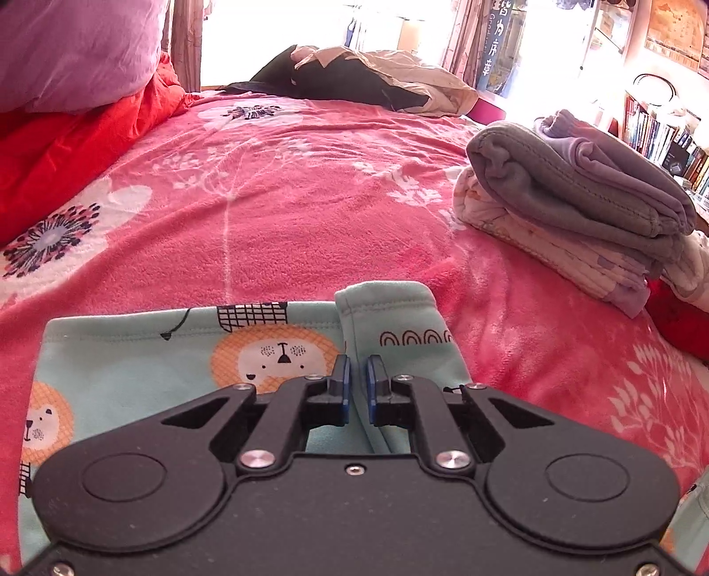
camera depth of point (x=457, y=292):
23.1 cm
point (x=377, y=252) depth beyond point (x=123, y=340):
10.6 cm
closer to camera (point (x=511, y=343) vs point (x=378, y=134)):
point (x=511, y=343)
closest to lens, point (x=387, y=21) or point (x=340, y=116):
point (x=340, y=116)
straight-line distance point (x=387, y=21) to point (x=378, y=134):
296.6 cm
